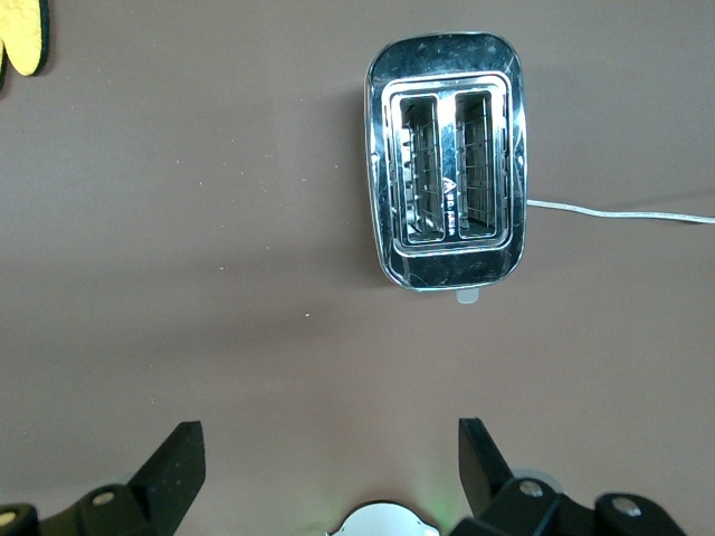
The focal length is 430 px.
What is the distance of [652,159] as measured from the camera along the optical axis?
1.937 ft

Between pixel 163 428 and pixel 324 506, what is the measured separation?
286 millimetres

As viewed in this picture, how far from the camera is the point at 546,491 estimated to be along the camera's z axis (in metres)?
0.103

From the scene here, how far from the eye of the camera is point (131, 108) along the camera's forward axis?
577 millimetres

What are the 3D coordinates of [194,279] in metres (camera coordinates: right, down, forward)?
(-0.239, 0.014, 0.624)

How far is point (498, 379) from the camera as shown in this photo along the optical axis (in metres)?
0.656

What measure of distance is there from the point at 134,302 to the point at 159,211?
0.141m

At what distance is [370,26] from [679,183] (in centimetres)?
47.7

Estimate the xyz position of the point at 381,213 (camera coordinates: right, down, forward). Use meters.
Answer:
(0.021, -0.055, 0.428)

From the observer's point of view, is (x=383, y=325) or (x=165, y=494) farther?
(x=383, y=325)

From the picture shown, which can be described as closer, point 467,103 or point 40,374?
point 467,103

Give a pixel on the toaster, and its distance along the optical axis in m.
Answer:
(447, 156), 0.415 m

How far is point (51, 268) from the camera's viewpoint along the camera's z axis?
0.621m

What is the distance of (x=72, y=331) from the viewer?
2.097ft

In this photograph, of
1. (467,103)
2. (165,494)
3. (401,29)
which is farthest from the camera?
(401,29)

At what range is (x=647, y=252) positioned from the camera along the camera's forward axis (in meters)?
0.617

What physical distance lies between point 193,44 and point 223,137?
123 mm

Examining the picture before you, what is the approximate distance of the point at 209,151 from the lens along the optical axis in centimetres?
58.8

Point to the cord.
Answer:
(621,213)
